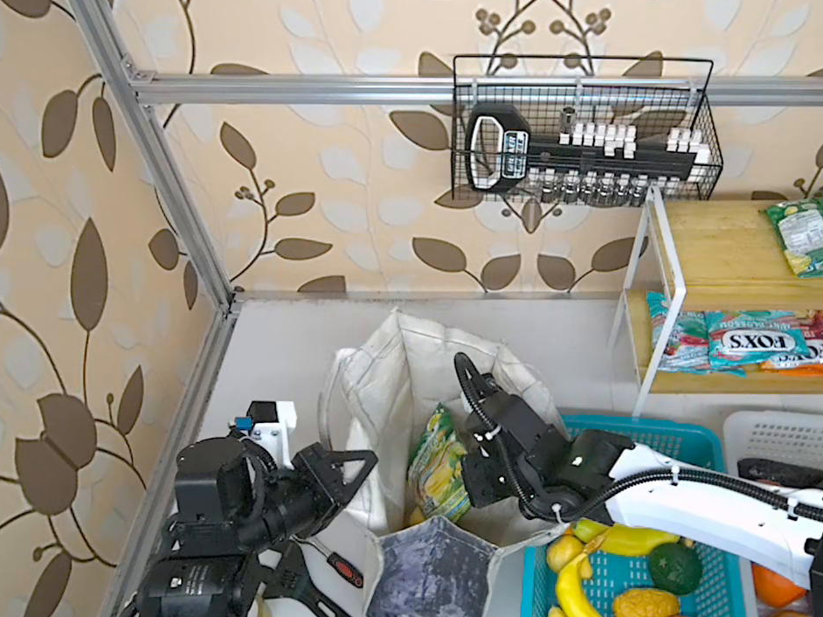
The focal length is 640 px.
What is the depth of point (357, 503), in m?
0.692
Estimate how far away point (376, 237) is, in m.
1.158
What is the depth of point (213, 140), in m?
1.015
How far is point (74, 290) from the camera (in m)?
0.840
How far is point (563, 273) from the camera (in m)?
1.232
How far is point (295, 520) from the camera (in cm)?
63.1
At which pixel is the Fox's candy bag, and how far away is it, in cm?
(746, 343), 88.2 cm
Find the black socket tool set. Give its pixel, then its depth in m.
(591, 163), 0.851 m
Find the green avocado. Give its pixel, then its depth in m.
(675, 567), 0.831 m
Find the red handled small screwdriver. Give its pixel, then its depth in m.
(336, 562), 0.890 m
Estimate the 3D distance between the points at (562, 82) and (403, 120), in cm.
24.7
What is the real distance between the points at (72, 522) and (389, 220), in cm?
65.9
